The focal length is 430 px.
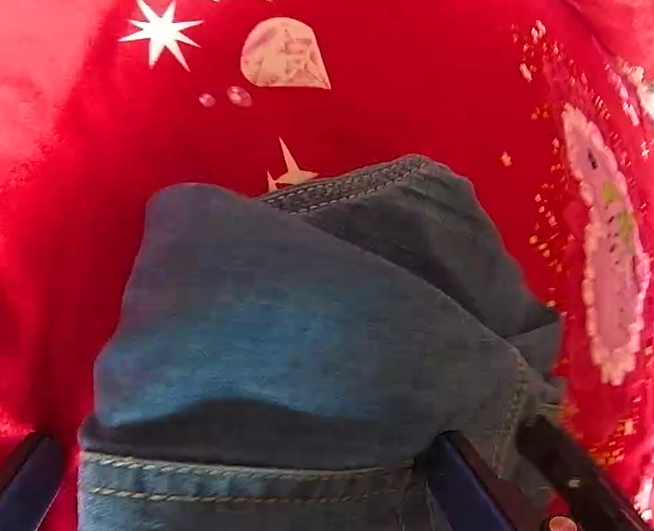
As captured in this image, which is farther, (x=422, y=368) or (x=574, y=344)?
(x=574, y=344)

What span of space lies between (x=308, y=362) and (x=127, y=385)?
37 mm

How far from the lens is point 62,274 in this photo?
0.306ft

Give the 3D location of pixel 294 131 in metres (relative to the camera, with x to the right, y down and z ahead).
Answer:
(-0.010, -0.045, 0.141)

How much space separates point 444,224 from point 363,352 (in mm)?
59

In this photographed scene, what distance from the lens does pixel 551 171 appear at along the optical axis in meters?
0.256

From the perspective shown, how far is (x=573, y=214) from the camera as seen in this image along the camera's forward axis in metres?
0.267

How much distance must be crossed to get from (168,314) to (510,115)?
237 mm

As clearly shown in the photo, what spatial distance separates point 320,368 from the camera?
0.288 feet

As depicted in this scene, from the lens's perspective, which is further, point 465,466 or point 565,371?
point 565,371

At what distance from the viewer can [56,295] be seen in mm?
92

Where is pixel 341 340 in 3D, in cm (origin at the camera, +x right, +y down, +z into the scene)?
(0.3, 1.6, 9.0)

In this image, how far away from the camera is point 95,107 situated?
10.5 cm

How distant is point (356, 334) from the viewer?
0.302 ft

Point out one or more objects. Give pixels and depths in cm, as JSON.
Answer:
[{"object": "folded pants", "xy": [280, 483], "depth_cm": 8.1}]

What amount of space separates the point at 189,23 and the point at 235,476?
0.455 feet

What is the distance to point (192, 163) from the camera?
0.118 m

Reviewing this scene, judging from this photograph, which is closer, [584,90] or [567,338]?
[567,338]
